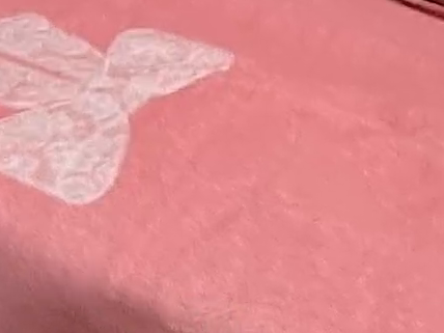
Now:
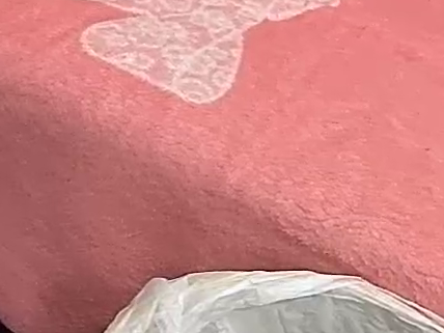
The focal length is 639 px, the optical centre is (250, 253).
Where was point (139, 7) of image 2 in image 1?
[26, 100]
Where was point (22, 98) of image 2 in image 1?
out of view
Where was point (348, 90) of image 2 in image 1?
[234, 165]
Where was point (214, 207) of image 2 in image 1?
[103, 307]
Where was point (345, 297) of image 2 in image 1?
out of view
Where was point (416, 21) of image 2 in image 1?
[311, 73]
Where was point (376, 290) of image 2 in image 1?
out of view
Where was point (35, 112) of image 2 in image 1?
out of view
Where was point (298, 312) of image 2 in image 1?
out of view
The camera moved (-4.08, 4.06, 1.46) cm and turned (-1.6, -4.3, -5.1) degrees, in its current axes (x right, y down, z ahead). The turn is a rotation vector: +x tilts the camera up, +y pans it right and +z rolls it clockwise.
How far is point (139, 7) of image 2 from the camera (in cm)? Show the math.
Same point in image 1: (26, 100)
Lens distortion: too large to triangulate
Depth by eye ~ 44.3 cm
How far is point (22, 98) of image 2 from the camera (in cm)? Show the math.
Same point in image 1: out of view, so can't triangulate
Depth by eye ~ 37.3 cm
